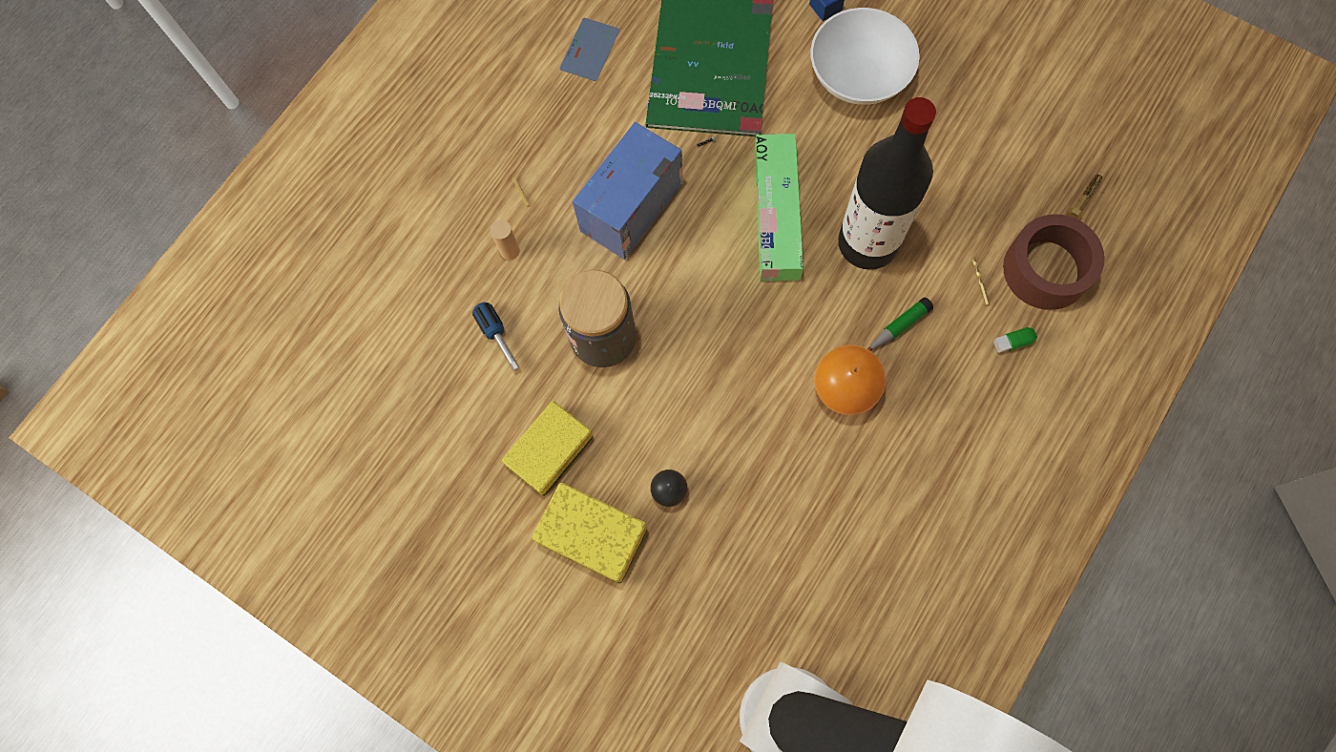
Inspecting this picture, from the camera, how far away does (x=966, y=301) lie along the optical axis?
1216 mm

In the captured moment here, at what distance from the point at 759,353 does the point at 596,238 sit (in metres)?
0.25

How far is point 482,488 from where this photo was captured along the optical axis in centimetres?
116.7

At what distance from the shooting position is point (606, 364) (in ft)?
3.90

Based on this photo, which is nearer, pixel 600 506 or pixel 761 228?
pixel 600 506

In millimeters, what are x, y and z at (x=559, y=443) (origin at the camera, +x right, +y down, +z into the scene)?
(-125, 77, 1148)

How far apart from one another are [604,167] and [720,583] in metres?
0.51

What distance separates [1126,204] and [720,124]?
519 mm

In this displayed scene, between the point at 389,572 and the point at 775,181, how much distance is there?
652mm

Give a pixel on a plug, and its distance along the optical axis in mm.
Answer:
(1015, 340), 1182 mm

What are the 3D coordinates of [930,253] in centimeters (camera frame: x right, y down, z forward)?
(32.6, -15.2, 123.5)

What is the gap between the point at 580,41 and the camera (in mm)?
1336

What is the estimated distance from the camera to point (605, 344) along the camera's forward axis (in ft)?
3.68

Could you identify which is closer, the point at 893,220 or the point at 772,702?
the point at 772,702

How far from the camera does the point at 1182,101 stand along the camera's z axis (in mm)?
1285

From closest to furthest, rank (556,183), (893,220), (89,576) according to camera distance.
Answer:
(893,220) < (556,183) < (89,576)

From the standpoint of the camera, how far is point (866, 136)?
1.28 meters

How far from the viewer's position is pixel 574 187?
127.5cm
